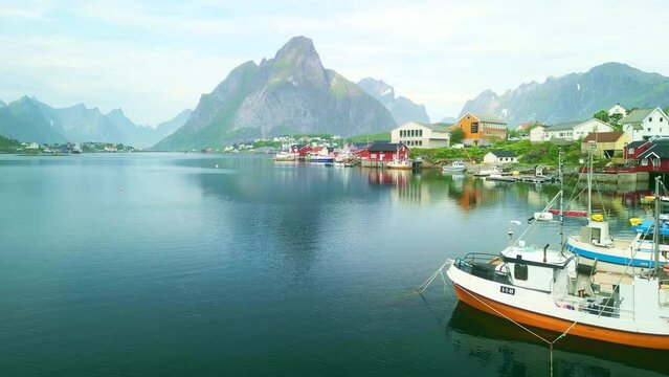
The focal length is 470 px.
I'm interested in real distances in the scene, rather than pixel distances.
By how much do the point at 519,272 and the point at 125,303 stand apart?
972 inches

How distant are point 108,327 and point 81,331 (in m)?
1.37

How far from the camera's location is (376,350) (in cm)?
2458

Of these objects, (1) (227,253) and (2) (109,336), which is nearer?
(2) (109,336)

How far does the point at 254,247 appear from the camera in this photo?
46250 millimetres

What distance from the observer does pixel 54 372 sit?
22.0 metres

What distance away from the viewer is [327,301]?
1234 inches

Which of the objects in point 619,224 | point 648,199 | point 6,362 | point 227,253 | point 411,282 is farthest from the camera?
point 648,199

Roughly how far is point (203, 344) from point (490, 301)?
1670 centimetres

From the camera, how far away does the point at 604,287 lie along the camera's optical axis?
2853 cm

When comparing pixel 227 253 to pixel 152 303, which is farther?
pixel 227 253

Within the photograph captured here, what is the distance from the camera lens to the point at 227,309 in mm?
29812

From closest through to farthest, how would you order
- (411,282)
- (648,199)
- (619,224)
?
(411,282)
(619,224)
(648,199)

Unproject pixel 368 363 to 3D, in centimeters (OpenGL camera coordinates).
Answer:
(164, -860, -2325)

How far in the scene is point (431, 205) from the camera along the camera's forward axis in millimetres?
75000

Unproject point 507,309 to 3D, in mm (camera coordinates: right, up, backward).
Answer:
(10125, -7088, -27781)

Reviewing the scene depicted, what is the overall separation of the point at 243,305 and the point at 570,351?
62.6 ft

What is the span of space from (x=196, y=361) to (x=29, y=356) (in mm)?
8355

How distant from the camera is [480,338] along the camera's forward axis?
86.2ft

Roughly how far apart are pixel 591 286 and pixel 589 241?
11676 mm

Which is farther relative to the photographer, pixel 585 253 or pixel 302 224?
pixel 302 224

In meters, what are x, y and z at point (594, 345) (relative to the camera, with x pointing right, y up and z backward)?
(13.74, -8.28, -25.08)

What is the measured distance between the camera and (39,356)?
23469 mm
